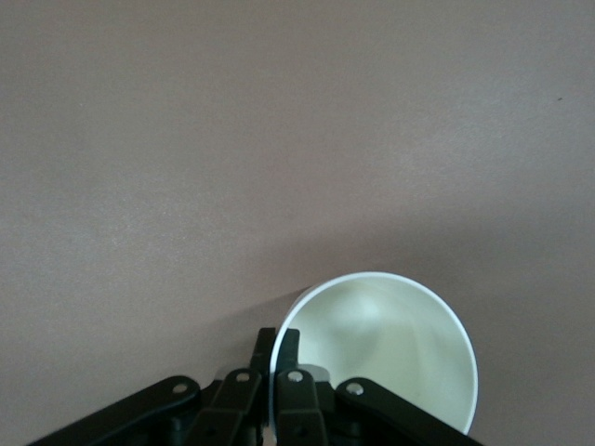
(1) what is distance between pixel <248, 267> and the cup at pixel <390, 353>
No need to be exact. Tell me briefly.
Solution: The real-world distance between pixel <248, 267> and the cup at pixel <390, 353> is approximately 9cm.
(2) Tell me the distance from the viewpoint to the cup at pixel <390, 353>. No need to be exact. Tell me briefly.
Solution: Looking through the camera, the cup at pixel <390, 353> is about 19cm away.
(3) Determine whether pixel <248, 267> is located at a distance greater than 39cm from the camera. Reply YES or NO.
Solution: NO.
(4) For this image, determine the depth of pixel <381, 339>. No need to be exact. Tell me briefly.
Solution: The distance from the camera to pixel <381, 339> is 20cm.
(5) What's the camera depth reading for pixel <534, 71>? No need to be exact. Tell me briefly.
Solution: The camera is separated from pixel <534, 71> by 23cm.
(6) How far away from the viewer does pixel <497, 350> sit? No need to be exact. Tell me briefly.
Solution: Pixel <497, 350> sits 21cm from the camera.
